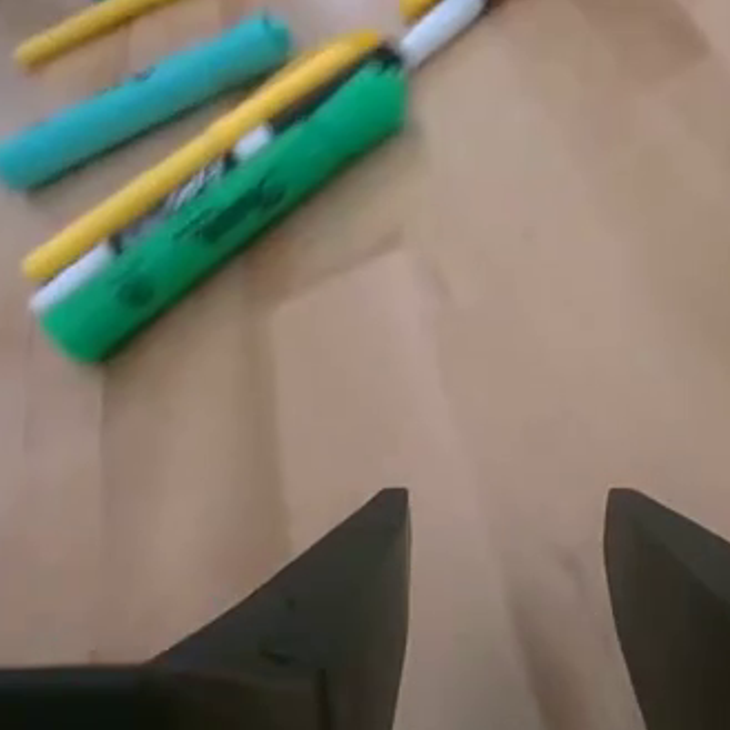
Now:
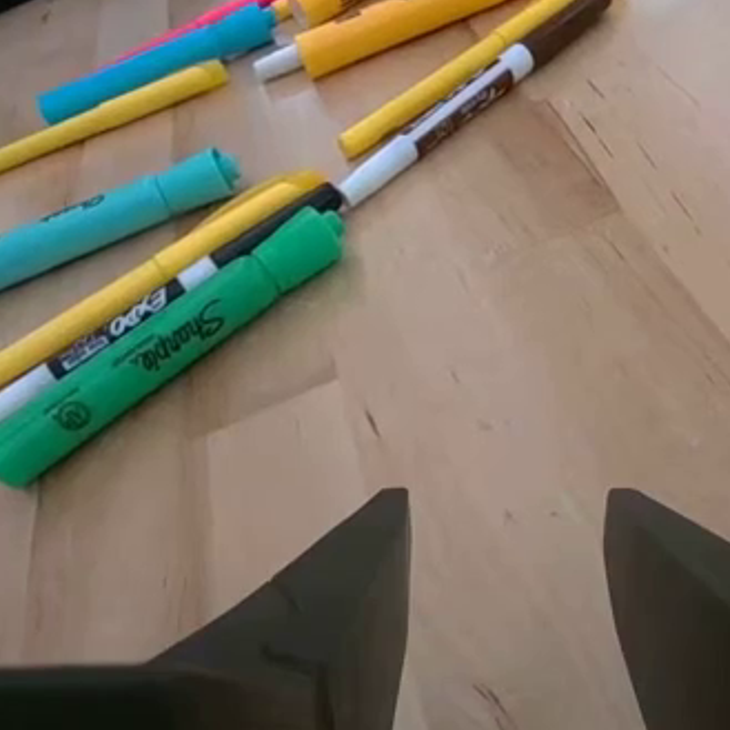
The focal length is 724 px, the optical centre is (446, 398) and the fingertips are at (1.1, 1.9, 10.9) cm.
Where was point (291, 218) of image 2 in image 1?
[349, 80]
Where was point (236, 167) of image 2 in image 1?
[287, 30]
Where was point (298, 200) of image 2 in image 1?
[355, 61]
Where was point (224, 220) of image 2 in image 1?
[279, 86]
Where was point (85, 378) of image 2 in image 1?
[146, 253]
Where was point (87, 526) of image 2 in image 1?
[155, 405]
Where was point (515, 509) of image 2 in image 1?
[600, 380]
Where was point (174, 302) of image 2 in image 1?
[231, 173]
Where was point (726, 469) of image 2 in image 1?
out of view
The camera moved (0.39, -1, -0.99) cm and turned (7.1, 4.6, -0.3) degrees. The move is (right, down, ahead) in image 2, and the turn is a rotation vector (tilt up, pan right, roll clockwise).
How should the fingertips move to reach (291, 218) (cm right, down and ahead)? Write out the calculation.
In image 1: (349, 80)
Lens distortion: small
Without the rotation = (349, 80) rotated by (-7.1, -4.6, 0.3) degrees = (296, 178)
Parallax in y = 178 − 218 = -40 px
Pixels from centre = 178 − 398 = -220 px
Depth = (focal length × move down − pixels from centre × move ahead) ÷ parallax = (724 × (-1) − (-220) × (-0.99)) ÷ (-40) = (-724 − 217.8) ÷ (-40) = -941.8 ÷ (-40) = 23.5 cm
Right of the camera = (x − centre x) × depth ÷ focal length = (291 − 446) × 23.5 ÷ 724 = -5.0 cm
Down from the camera = (y − centre y) × depth ÷ focal length = (218 − 398) × 23.5 ÷ 724 = -5.8 cm
Offset = (right, down, depth) − fingertips = (-5.0, -5.8, 23.5) − (1.1, 1.9, 10.9) = (-6.1, -7.7, 12.6) cm
Between the fingers? no
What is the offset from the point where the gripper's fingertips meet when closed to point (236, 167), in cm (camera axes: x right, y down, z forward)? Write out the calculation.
In image 1: (287, 30)
Lens distortion: small
Without the rotation = (287, 30) rotated by (-7.1, -4.6, 0.3) degrees = (237, 130)
Parallax in y = 130 − 167 = -37 px
Pixels from centre = 130 − 398 = -268 px
Depth = (focal length × move down − pixels from centre × move ahead) ÷ parallax = (724 × (-1) − (-268) × (-0.99)) ÷ (-37) = (-724 − 265.32) ÷ (-37) = -989.32 ÷ (-37) = 26.7 cm
Right of the camera = (x − centre x) × depth ÷ focal length = (236 − 446) × 26.7 ÷ 724 = -7.7 cm
Down from the camera = (y − centre y) × depth ÷ focal length = (167 − 398) × 26.7 ÷ 724 = -8.5 cm
Offset = (right, down, depth) − fingertips = (-7.7, -8.5, 26.7) − (1.1, 1.9, 10.9) = (-8.8, -10.4, 15.8) cm
Between the fingers? no
